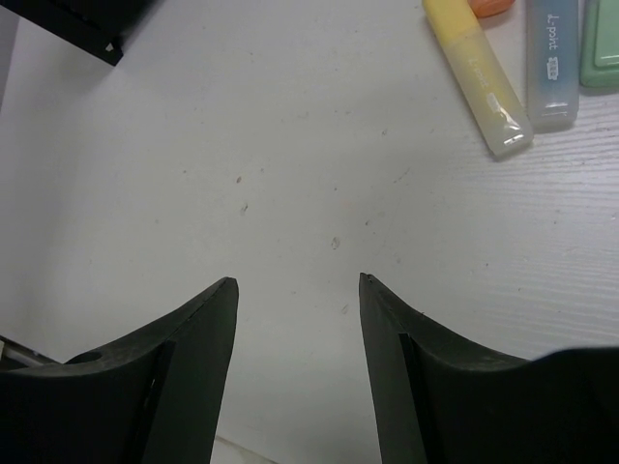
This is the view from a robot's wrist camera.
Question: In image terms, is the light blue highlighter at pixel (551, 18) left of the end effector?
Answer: no

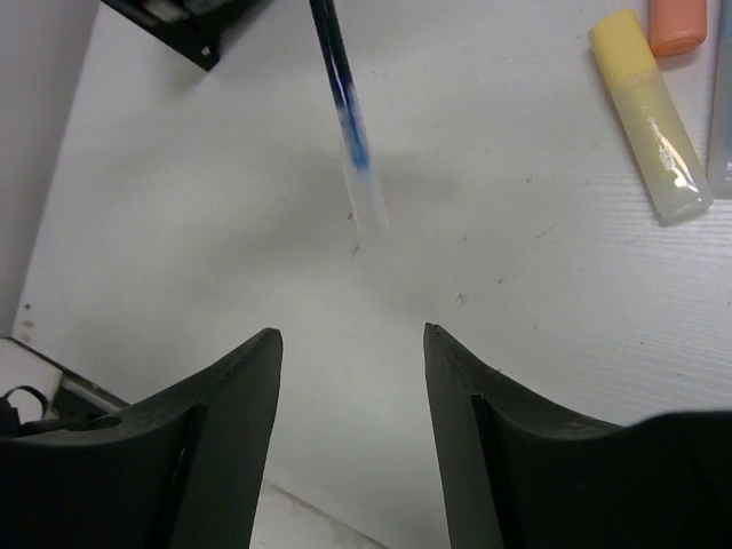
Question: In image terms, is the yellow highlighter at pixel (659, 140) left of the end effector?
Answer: no

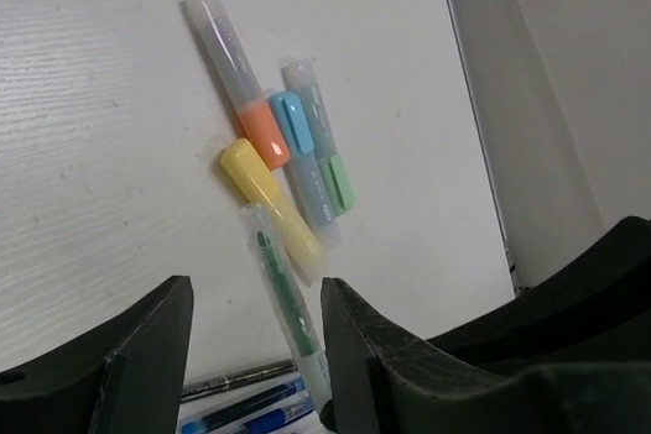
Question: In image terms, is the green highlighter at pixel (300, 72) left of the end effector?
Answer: no

